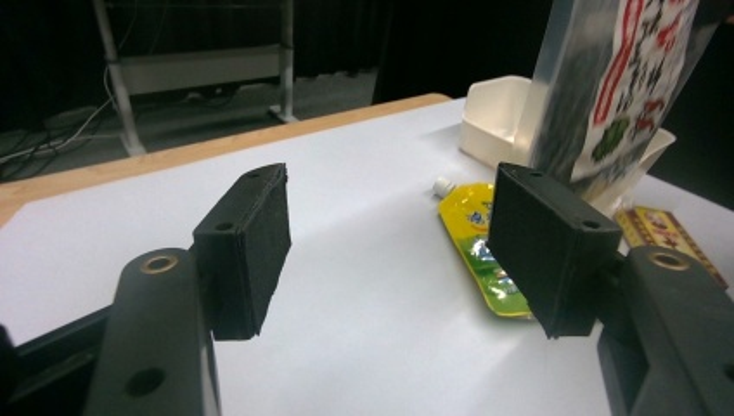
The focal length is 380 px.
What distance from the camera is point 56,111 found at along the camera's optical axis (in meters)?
1.755

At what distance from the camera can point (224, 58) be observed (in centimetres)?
173.0

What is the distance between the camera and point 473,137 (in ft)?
1.732

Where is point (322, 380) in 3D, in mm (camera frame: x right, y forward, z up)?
(-30, 251, -115)

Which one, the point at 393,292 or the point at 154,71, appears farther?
the point at 154,71

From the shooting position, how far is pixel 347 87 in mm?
2590

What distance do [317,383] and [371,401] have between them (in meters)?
0.037

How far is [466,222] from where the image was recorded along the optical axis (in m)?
0.395

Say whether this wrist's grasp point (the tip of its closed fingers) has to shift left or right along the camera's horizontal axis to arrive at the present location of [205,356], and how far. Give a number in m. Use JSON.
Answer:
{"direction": "left", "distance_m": 0.028}

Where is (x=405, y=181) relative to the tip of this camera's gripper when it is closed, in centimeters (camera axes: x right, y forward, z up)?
(4.4, 36.3, 2.9)

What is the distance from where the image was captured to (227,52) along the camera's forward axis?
1728 millimetres

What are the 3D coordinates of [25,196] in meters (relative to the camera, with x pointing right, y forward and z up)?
(-0.336, 0.366, 0.011)

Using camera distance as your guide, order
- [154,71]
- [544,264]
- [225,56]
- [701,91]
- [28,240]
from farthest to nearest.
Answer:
[225,56] > [154,71] > [701,91] > [28,240] > [544,264]

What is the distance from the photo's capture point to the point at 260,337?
0.888 feet

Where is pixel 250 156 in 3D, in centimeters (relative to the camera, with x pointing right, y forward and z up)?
(-14.5, 46.8, 6.4)

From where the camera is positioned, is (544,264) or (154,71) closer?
(544,264)

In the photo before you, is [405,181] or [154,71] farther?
[154,71]

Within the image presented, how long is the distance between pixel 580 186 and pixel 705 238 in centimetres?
35.9

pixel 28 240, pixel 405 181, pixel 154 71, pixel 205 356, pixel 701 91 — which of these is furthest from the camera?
pixel 154 71

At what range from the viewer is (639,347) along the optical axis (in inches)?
2.55

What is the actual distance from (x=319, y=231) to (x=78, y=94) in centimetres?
200.5

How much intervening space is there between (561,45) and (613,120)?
0.073 m

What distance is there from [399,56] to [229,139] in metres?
1.168

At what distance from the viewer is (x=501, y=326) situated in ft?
1.011

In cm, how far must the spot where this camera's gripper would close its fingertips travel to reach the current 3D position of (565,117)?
14.2

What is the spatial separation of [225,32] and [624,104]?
2088 millimetres

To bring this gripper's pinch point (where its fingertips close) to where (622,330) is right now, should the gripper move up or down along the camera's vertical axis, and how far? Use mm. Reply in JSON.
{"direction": "down", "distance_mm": 27}
